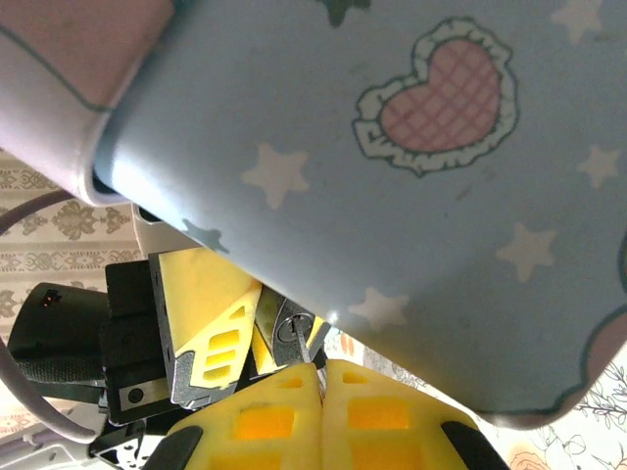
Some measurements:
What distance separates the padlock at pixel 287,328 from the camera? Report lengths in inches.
Close to 4.4 in.
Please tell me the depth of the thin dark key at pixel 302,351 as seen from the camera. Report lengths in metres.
The depth is 0.117 m.
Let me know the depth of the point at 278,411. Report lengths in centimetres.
I'd estimate 7.1 cm.
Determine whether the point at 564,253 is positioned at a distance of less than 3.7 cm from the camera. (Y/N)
N
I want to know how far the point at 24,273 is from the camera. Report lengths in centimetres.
Close to 65.4 cm.
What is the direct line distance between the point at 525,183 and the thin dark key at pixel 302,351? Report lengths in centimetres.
8.8 cm
